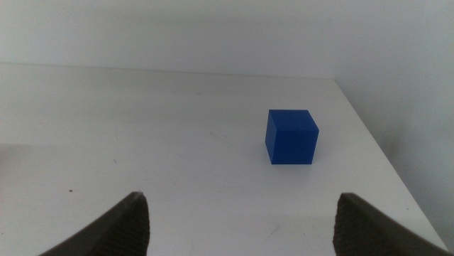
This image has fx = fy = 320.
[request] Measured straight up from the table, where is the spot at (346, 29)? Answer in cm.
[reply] 10.4
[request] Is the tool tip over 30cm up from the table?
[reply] no
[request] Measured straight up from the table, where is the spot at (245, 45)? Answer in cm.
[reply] 5.7
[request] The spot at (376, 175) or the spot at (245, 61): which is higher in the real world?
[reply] spot at (245, 61)
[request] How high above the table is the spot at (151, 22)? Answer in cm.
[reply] 8.3
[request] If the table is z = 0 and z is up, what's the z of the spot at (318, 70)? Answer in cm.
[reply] 2.0
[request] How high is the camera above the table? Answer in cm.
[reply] 25.1
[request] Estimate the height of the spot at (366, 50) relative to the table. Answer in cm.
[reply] 6.9
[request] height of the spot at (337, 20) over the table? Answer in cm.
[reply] 11.9
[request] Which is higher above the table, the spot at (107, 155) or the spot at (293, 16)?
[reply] spot at (293, 16)
